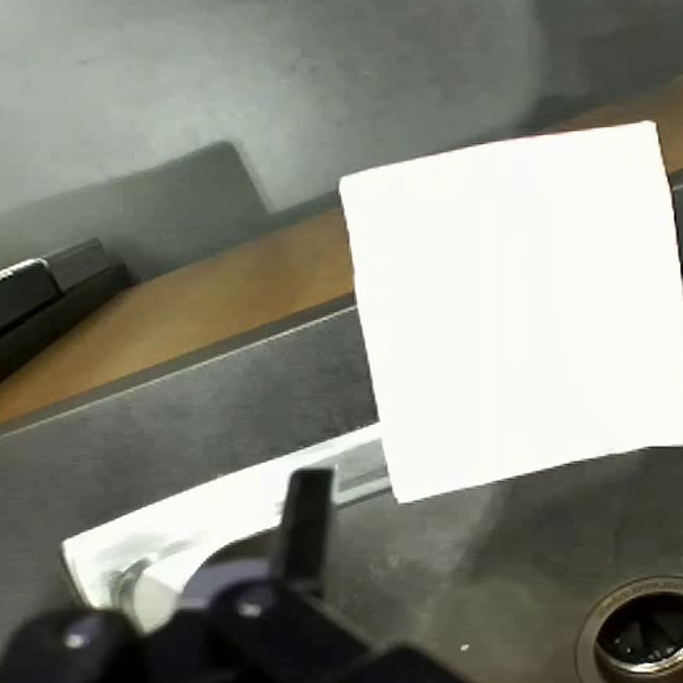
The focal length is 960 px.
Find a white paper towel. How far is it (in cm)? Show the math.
Pixel: (511, 235)
Edges: (494, 143), (554, 466)
Size in pixels = sqrt((554 - 494)^2 + (466 - 143)^2) = 329 px
Physical size ≈ 15.0 cm
Distance = focal length * physical size / size in pixels = 960 * 15.0 / 329 = 43.8 cm
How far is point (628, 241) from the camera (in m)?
0.421
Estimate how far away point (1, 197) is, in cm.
121.6
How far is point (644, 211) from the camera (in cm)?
41.8
